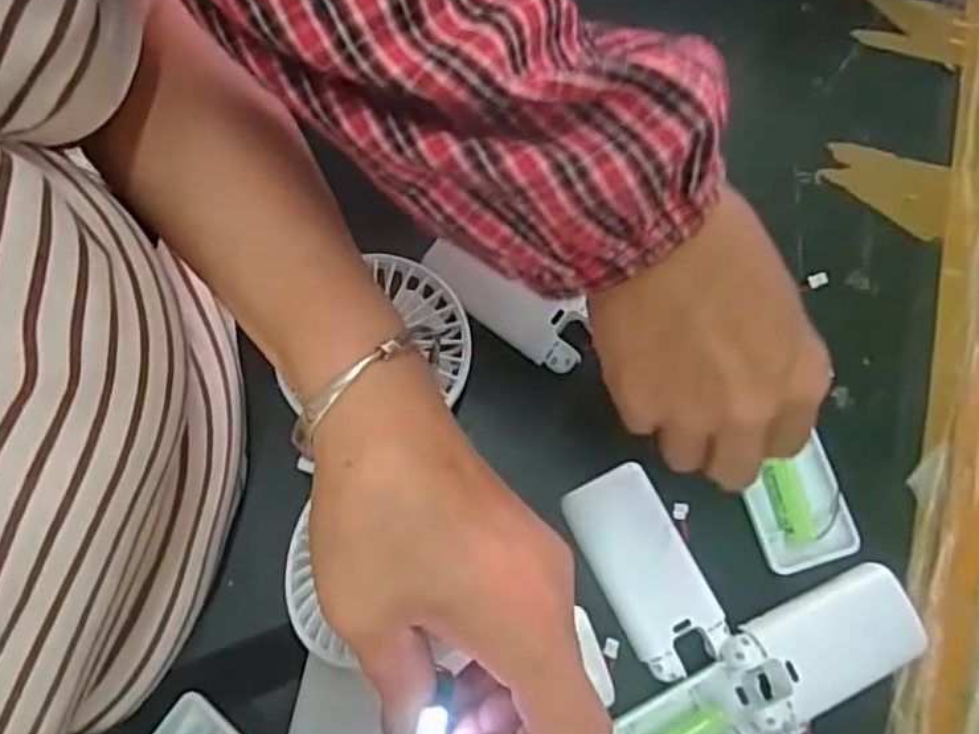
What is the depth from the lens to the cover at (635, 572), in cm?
35.6
